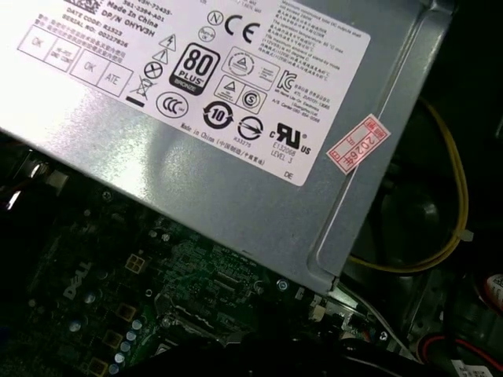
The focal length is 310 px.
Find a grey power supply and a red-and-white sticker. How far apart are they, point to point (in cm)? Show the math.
Grey power supply: at (207, 107), depth ≈ 7.4 cm
Red-and-white sticker: at (369, 133), depth ≈ 7.4 cm
Offset in the image plane ≈ 3.9 cm
Depth offset = 7.4 − 7.4 = 0.0 cm
Straight-line distance = √(offset in the image plane² + depth offset²) = √(3.9² + 0.0²) = 3.9 cm
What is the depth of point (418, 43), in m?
0.08
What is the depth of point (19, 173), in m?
0.18
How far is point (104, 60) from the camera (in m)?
0.07
